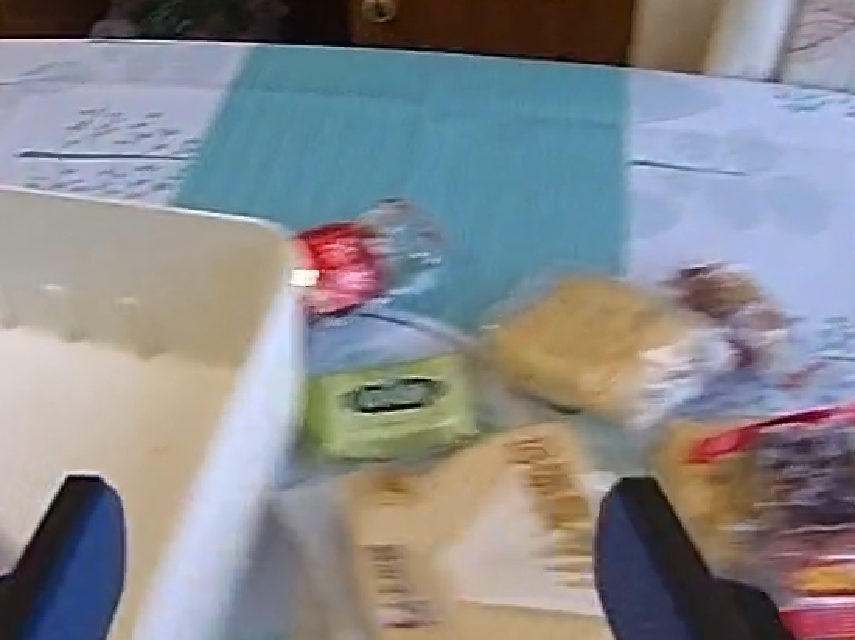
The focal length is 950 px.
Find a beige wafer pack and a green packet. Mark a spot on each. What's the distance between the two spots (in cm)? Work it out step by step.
Beige wafer pack: pixel (482, 560), depth ≈ 28.7 cm
Green packet: pixel (389, 404), depth ≈ 37.0 cm
Offset across the image ≈ 4.6 cm
Depth offset = 37.0 − 28.7 = 8.3 cm
Straight-line distance = √(offset across the image² + depth offset²) = √(4.6² + 8.3²) = 9.5 cm
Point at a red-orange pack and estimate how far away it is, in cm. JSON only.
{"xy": [840, 528], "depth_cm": 28.2}
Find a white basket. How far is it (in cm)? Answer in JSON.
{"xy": [78, 218], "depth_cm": 36.6}
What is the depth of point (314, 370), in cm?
39.8
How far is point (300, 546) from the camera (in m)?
0.315
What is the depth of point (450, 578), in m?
0.281
